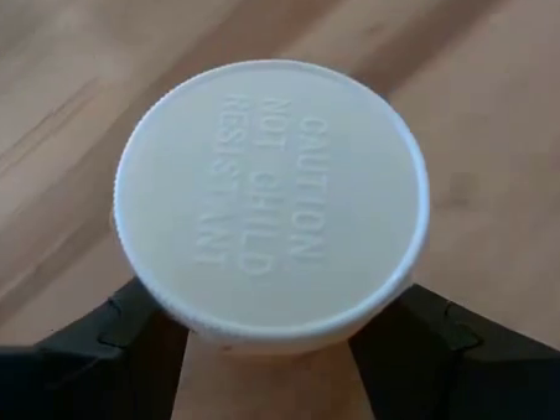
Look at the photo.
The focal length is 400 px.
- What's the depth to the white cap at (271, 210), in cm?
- 6.1 centimetres
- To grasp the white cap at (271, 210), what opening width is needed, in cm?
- 4.8 centimetres
